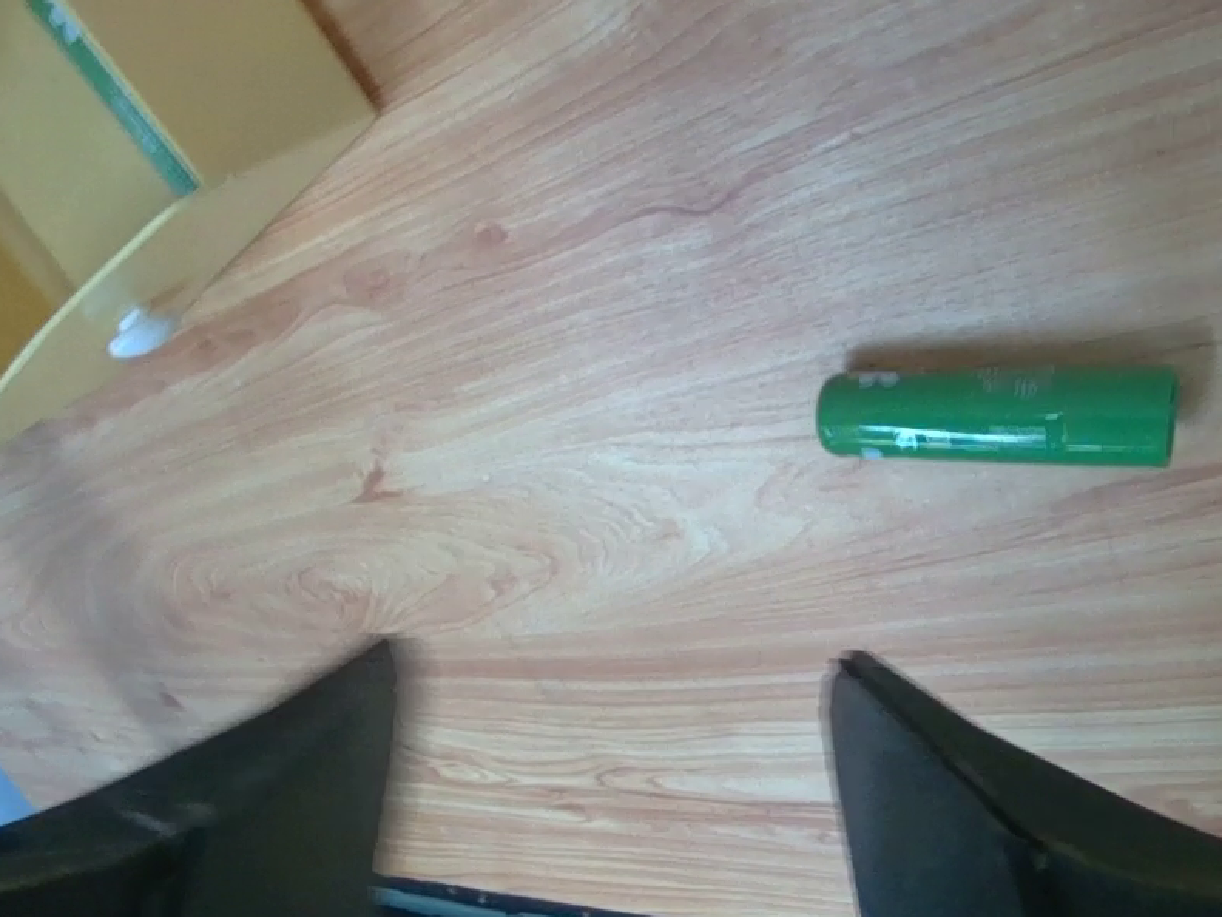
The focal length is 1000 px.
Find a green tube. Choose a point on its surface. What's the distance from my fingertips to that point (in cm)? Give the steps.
Where the fingertips would meet: at (620, 658), depth ~ 14.9 cm
Green tube: at (1079, 417), depth ~ 18.6 cm
Forward = object depth - fingertip depth = 18.6 - 14.9 = 3.7 cm
Right of the fingertips ~ 8.6 cm
Down from the fingertips ~ -4.1 cm
Total distance = sqrt(forward**2 + right**2 + down**2) = sqrt(3.7**2 + 8.6**2 + (-4.1)**2) = 10.2 cm
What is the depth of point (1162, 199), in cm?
17.3
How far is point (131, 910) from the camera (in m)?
0.07
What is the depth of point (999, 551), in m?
0.23
